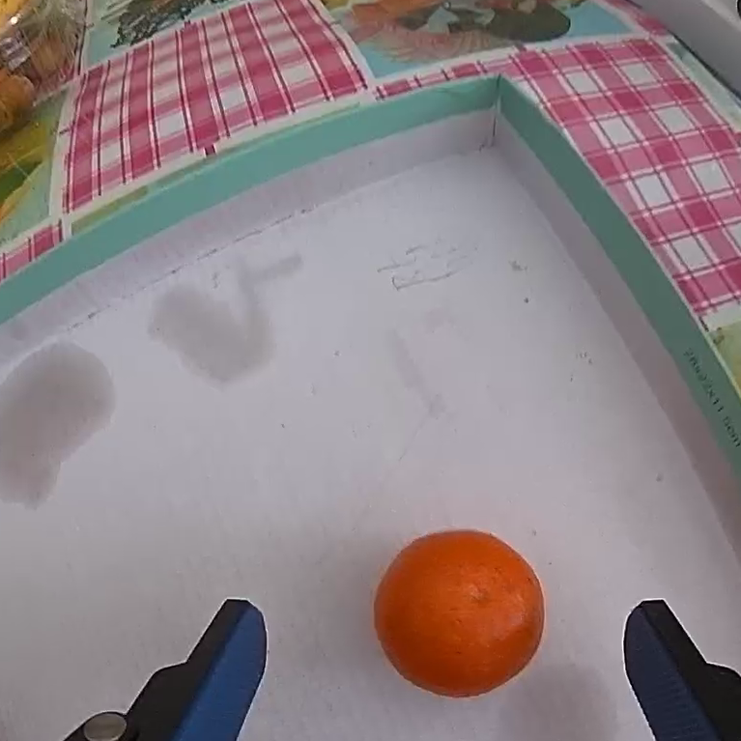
farther of the orange located at (459, 612) and the white tray located at (647, 294):
The white tray
width of the orange located at (459, 612):
0.04 meters
